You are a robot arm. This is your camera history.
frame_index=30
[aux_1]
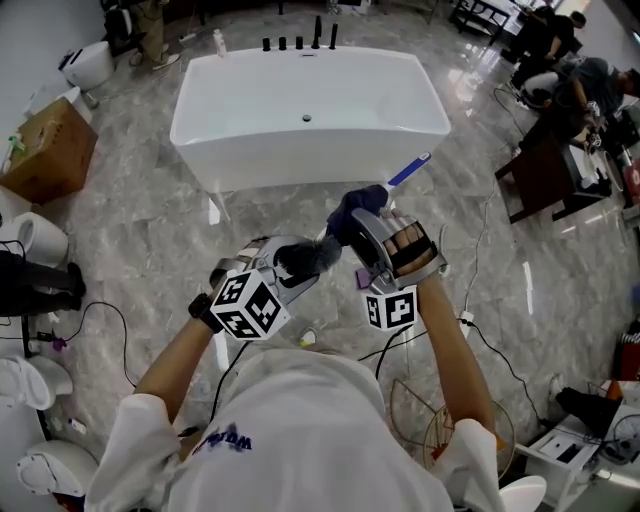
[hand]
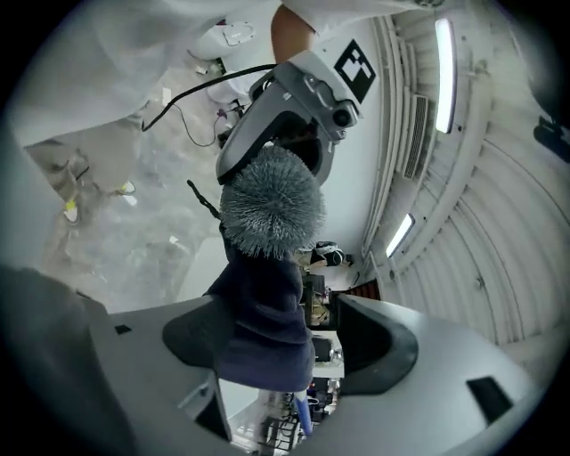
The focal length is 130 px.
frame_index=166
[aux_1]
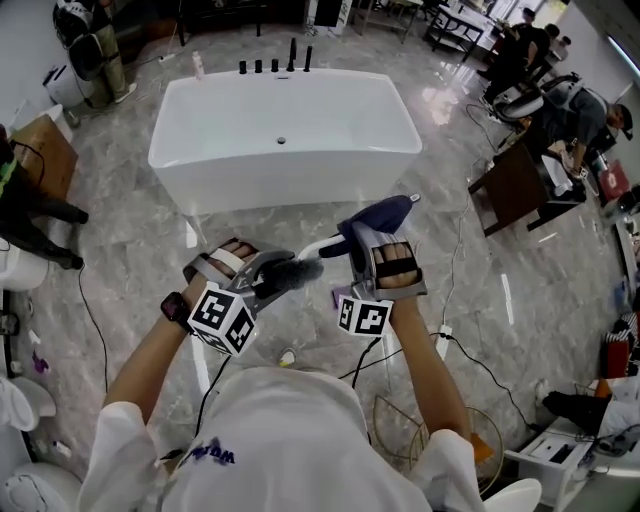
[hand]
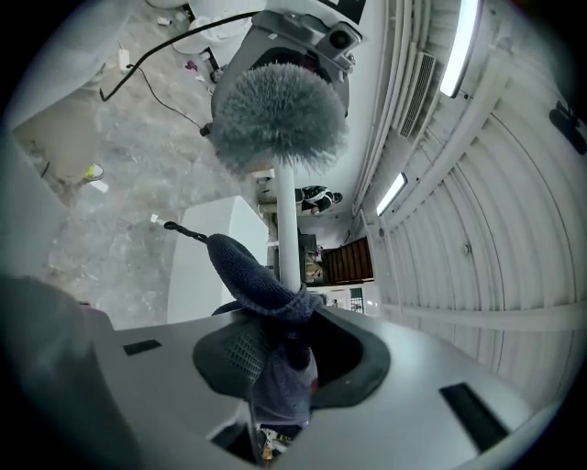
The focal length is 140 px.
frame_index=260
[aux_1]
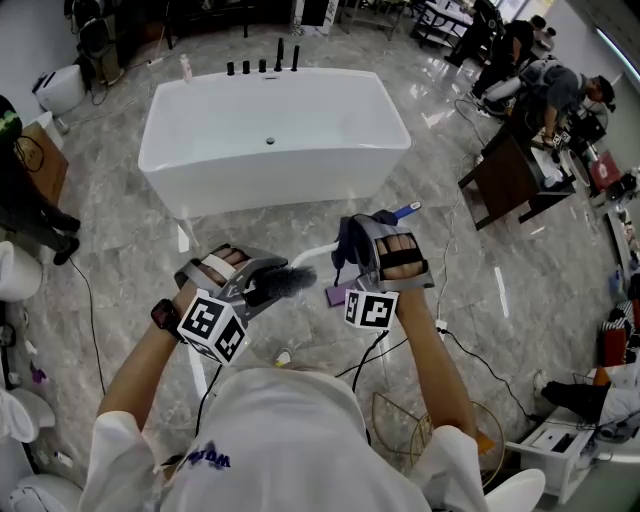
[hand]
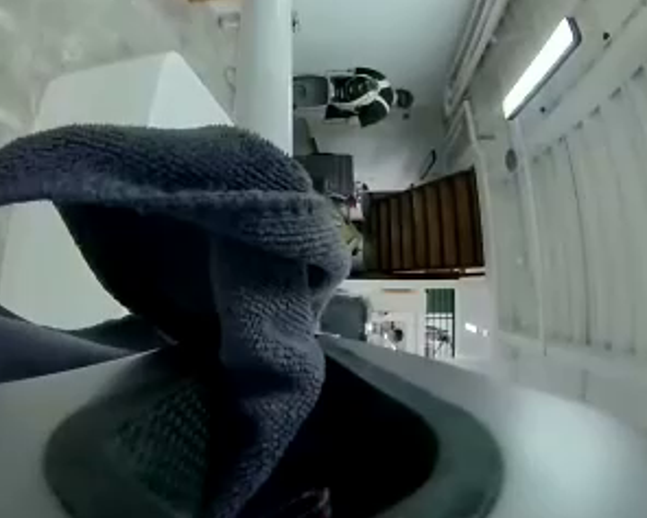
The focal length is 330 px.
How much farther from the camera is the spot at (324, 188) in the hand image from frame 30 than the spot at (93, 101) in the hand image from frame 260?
163.4 cm
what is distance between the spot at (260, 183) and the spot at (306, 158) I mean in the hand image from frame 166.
Approx. 281.6 cm
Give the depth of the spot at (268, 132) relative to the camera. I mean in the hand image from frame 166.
Approx. 8.1 cm
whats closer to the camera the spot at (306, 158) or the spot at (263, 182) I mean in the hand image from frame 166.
The spot at (306, 158)
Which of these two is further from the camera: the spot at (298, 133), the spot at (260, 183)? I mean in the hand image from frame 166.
The spot at (260, 183)
